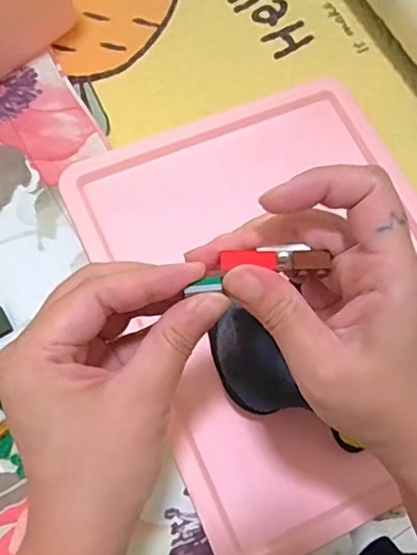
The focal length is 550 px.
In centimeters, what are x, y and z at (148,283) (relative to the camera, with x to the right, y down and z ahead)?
(-2.5, 0.3, 22.4)

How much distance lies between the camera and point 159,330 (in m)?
0.227

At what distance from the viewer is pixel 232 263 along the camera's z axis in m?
0.235

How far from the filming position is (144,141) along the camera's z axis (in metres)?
0.440

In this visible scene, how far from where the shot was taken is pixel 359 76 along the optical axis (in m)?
0.458

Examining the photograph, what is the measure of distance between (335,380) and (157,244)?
0.215m

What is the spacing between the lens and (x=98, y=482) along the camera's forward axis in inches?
8.06

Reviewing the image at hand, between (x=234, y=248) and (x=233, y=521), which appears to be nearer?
(x=234, y=248)

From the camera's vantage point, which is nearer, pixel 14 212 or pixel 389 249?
pixel 389 249

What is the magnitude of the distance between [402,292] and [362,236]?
27 millimetres

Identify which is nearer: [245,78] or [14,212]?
[14,212]

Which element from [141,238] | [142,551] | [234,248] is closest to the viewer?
[234,248]

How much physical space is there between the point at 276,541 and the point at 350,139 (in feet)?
0.978

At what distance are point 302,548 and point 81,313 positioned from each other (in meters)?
0.208

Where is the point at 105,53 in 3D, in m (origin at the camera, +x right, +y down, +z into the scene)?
(-0.086, -0.186, 0.478)

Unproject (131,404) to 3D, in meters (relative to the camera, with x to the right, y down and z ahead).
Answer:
(-0.031, 0.051, 0.214)

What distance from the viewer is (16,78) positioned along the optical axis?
464 millimetres

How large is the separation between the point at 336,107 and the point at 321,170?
252mm

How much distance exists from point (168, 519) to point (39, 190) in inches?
9.96

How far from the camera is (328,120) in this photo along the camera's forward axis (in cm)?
44.0

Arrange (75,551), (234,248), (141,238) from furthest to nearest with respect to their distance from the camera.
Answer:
(141,238) > (234,248) > (75,551)

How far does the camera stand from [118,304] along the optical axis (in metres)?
0.219

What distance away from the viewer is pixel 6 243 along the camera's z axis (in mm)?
404
